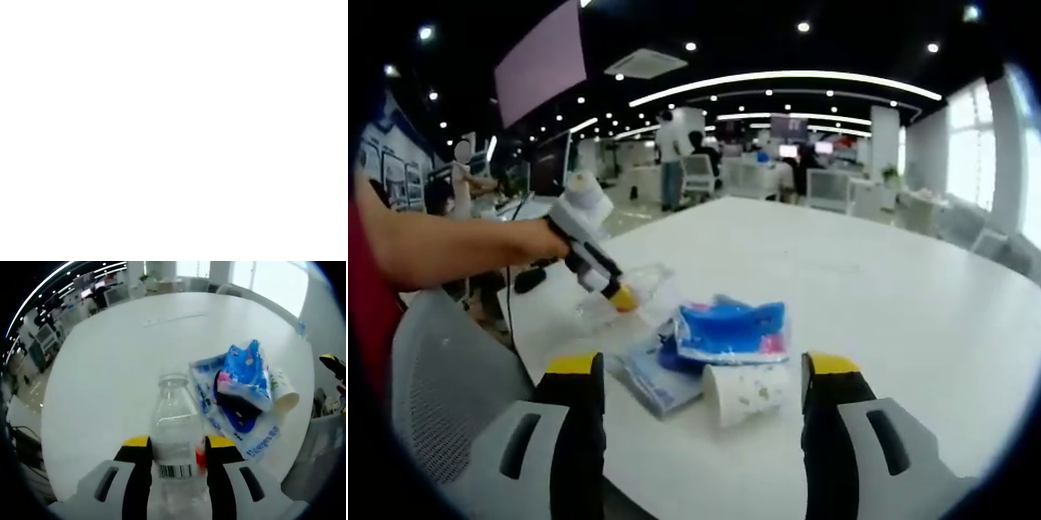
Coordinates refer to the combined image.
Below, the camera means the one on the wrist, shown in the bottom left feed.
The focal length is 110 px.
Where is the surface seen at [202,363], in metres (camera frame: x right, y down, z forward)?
(0.048, -0.047, 0.218)

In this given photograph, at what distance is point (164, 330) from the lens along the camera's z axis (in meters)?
0.33

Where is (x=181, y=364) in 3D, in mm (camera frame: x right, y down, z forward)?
(10, -50, 241)

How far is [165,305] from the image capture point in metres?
0.49

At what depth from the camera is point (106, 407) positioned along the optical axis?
183 mm

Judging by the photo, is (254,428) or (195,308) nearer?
(254,428)

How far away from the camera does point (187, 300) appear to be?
0.59 meters

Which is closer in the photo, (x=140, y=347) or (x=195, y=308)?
(x=140, y=347)

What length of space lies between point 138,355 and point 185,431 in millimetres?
228

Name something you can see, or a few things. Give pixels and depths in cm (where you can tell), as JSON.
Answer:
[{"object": "round white table", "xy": [108, 369], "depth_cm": 23.6}, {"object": "blue-and-white plastic bag", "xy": [254, 436], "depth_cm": 14.8}, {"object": "clear plastic bottle", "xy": [174, 423]}, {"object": "paper cup", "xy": [285, 391]}]

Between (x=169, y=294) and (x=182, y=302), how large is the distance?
1.144 ft

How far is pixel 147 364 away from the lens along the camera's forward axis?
0.793 feet

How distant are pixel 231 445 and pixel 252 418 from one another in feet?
0.40

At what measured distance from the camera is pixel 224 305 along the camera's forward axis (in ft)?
1.93

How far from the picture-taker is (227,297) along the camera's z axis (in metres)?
0.85

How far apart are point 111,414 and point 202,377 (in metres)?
0.18

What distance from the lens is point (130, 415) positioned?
17.6cm
